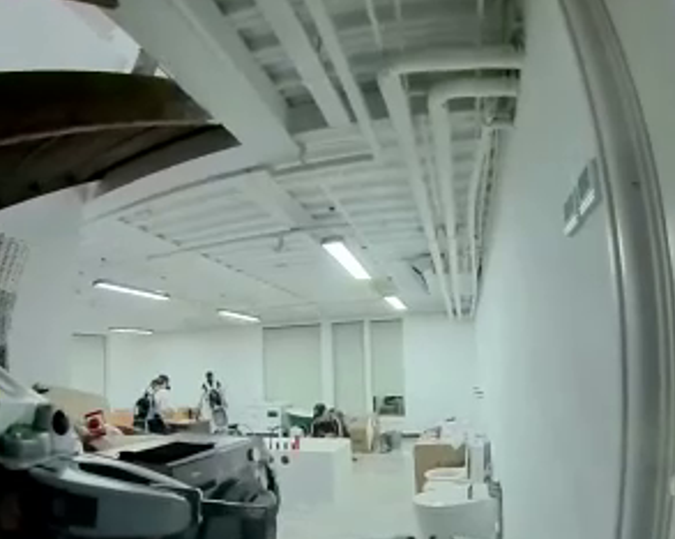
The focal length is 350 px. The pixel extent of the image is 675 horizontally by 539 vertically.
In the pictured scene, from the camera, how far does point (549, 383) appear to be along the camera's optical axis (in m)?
0.881

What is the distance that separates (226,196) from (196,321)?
2.231 metres

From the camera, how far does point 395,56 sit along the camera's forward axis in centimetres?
124.9

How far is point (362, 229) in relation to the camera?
10.961ft

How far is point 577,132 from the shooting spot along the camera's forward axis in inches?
25.34

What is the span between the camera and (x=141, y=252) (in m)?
3.904

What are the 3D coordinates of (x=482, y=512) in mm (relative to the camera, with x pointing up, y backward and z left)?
(-1640, -1841, -949)

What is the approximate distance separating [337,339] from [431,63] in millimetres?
3597

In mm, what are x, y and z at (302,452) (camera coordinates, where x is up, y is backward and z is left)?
(-1953, -3518, 456)

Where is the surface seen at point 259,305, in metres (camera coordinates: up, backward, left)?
(-0.429, -4.570, 0.998)

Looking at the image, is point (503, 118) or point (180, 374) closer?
point (503, 118)

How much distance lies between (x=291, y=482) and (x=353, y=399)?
4.141 ft

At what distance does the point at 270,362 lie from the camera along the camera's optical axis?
14.667 feet

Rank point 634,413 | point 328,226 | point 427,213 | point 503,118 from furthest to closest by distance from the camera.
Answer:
point 328,226, point 427,213, point 503,118, point 634,413

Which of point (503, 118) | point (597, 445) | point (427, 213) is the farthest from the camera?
point (427, 213)

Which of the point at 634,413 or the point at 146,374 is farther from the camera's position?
the point at 146,374

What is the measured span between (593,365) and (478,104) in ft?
4.211

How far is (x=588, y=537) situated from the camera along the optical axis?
42.8cm

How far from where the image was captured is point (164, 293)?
4.522 m

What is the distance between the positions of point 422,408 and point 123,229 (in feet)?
12.363

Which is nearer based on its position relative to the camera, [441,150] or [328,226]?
[441,150]

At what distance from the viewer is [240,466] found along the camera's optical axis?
1.367 m

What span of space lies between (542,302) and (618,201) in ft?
2.194
